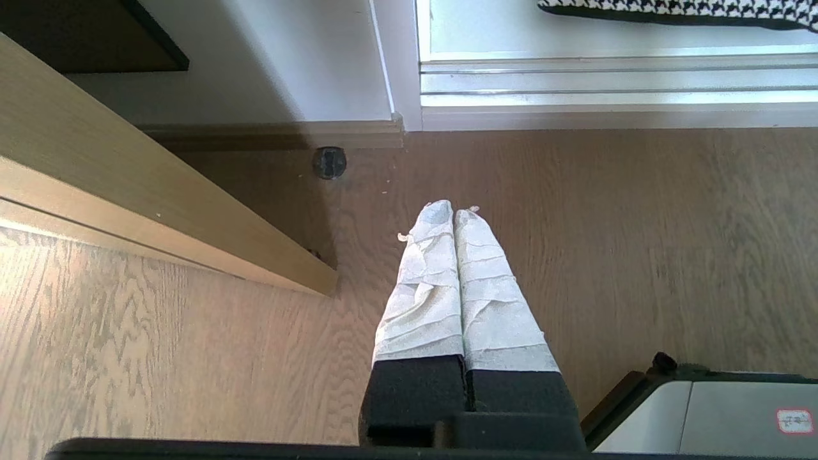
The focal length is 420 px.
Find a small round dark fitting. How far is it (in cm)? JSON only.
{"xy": [330, 161], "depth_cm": 76.2}
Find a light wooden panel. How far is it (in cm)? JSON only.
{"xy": [147, 204], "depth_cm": 24.7}
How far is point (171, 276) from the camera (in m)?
0.726
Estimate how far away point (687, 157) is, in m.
0.737
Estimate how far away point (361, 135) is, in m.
0.735
